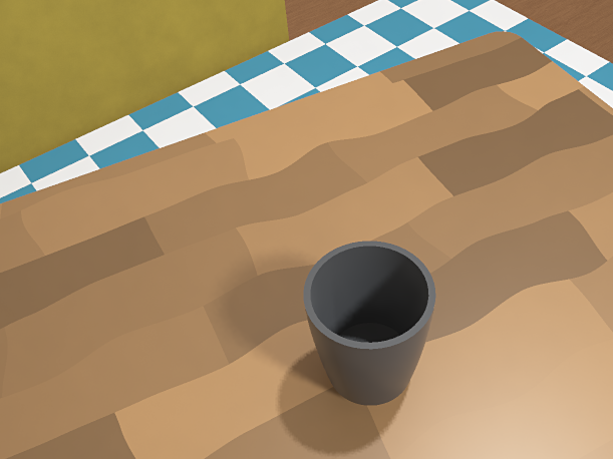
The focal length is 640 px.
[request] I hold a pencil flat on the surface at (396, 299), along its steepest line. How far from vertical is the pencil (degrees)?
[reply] 6
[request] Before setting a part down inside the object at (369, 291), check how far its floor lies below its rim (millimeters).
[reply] 51
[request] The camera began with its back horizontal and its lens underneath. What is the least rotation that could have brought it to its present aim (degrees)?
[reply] 41
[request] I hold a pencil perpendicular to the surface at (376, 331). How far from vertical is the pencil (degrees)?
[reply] 0
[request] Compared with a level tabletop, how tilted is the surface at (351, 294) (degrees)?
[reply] 84
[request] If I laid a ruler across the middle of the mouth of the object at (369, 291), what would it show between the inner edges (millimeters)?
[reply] 46
